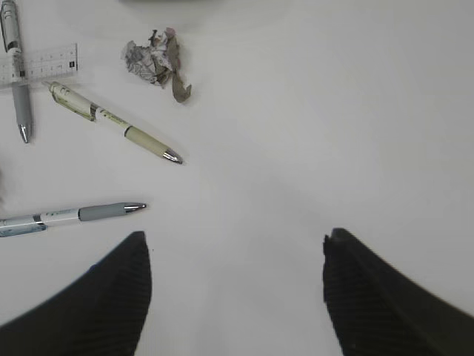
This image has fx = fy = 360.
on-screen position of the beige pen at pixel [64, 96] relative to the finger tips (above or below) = above
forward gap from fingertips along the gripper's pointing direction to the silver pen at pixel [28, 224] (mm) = 165
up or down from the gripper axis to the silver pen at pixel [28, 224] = down
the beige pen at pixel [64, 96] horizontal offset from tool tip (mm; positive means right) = -145
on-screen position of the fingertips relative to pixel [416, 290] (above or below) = above
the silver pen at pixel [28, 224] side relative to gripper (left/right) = left
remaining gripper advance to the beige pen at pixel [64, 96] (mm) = 222
